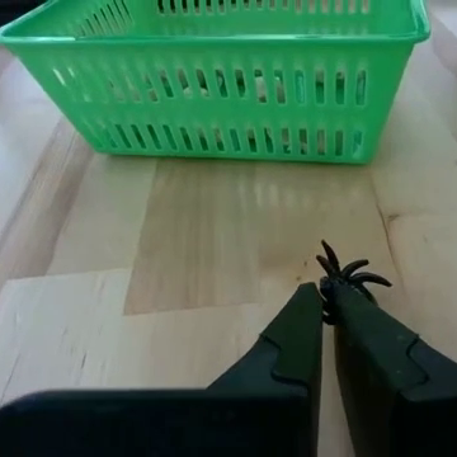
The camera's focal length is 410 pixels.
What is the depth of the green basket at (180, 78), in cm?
15.1
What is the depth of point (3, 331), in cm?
12.5
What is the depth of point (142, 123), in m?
0.17
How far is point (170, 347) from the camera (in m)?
0.12
